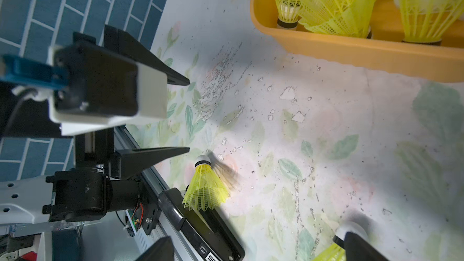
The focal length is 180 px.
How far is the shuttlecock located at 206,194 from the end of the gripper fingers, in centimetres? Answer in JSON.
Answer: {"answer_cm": 18.7}
